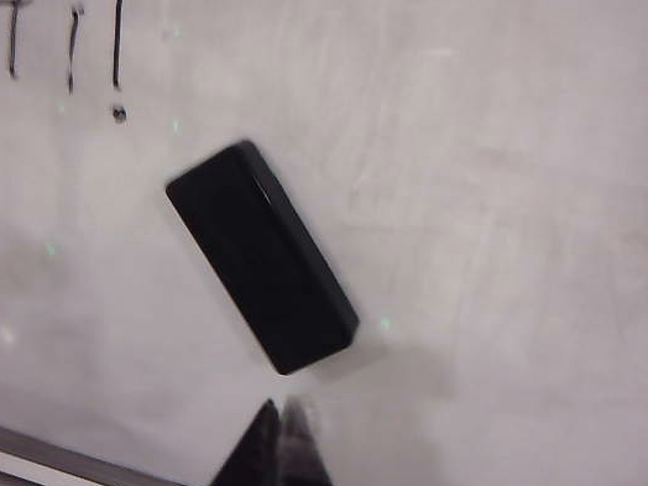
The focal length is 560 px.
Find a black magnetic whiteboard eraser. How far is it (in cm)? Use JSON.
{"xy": [262, 256], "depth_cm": 29.5}
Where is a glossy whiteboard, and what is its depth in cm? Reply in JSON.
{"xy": [521, 147], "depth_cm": 28.0}
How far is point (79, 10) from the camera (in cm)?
31.7
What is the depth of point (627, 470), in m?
0.305
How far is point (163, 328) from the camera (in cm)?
34.9
